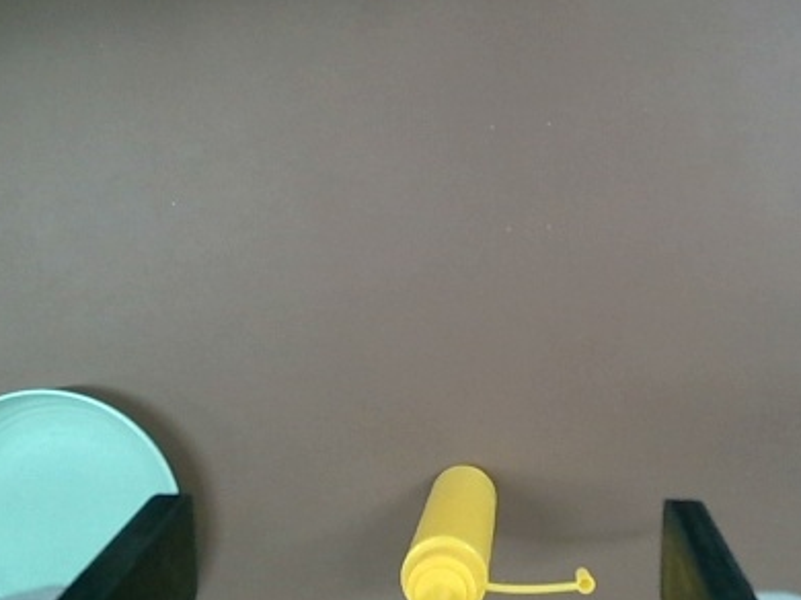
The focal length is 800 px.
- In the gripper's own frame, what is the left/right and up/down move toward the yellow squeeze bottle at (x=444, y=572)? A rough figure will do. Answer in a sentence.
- To line the gripper up with the yellow squeeze bottle at (x=444, y=572) in its own frame, it should move 1 centimetre left and 16 centimetres down.
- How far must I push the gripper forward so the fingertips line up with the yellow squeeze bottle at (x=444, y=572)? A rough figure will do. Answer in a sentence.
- The approach-axis offset between the TCP and the yellow squeeze bottle at (x=444, y=572) is 25 centimetres.
